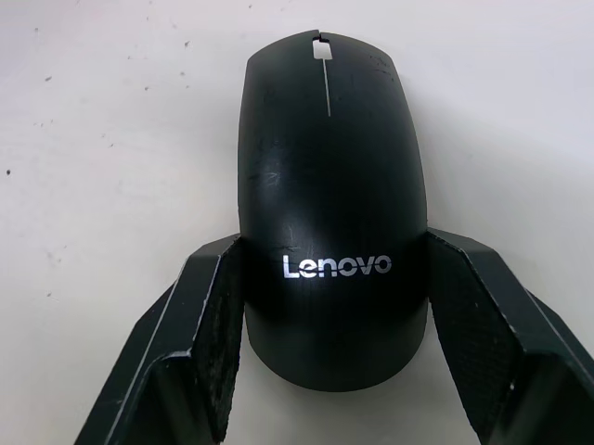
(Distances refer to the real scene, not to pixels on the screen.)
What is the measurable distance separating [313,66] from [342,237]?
0.179ft

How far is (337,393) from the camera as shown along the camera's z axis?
3.67 inches

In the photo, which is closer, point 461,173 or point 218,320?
point 218,320

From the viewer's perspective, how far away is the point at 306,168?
3.51 inches

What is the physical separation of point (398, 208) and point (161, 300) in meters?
0.057

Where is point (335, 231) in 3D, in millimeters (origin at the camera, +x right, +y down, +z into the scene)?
(9, 3, 83)

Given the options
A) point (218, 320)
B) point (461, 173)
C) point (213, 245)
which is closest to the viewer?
point (218, 320)

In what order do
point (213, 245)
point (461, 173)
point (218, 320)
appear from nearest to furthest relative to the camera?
point (218, 320)
point (213, 245)
point (461, 173)

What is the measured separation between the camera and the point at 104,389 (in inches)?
2.07

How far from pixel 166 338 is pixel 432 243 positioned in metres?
0.064

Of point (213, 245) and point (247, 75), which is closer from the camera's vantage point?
point (213, 245)

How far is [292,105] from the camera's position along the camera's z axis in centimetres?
9.9

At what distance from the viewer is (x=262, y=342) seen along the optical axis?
0.294 ft

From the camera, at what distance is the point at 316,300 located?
81 millimetres

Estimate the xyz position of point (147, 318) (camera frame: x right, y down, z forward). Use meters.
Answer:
(-0.025, 0.017, 0.061)

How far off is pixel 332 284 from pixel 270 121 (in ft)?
0.156

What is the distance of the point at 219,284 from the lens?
7.0 cm

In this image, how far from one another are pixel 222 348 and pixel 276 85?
0.074 m

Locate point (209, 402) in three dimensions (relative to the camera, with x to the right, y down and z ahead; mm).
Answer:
(-15, 32, 60)

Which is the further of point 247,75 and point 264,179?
point 247,75

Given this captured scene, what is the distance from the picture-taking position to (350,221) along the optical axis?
0.274ft

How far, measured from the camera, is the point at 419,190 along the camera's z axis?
0.316ft
